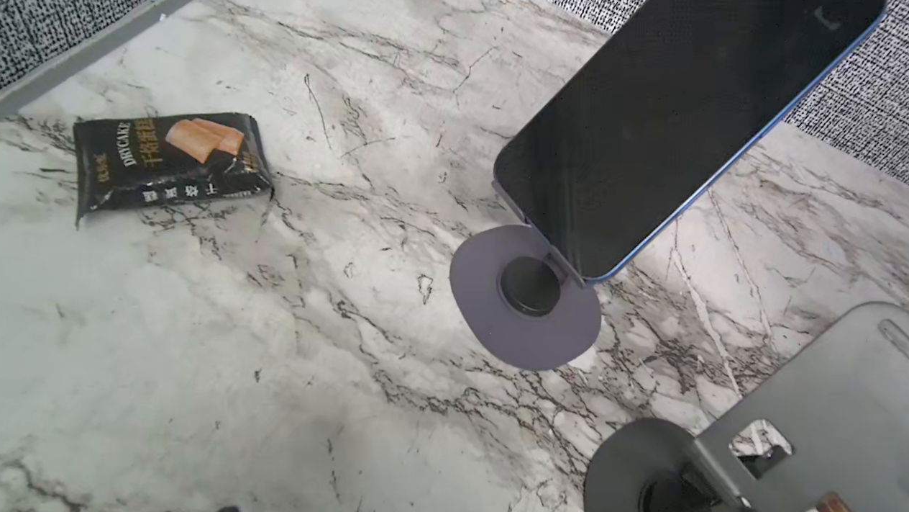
Q1. If a tool must reach the black phone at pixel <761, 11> from the side facing the snack packet at pixel <182, 158>, is that left or right, from the camera's view?
A1. left

Q2. Should a planner that only sees the left half of the picture be able to grasp the grey phone stand at pixel <901, 440>?
A2. no

Q3. Where, right or left, would the grey phone stand at pixel <901, 440> be in a top-bottom flipped copy of the picture?
A3. right

Q4. With the camera turned upside down around its lens axis, which side of the snack packet at pixel <182, 158> would the black phone be on, right or left?
A4. left

Q5. If the photo is cropped starting at the upper edge, would the black phone be removed before the snack packet at pixel <182, 158>?
A5. yes

Q6. If you pan a magnifier upward starting at the photo's bottom edge, which of the black phone or the snack packet at pixel <182, 158> does it pass over first?
A6. the snack packet

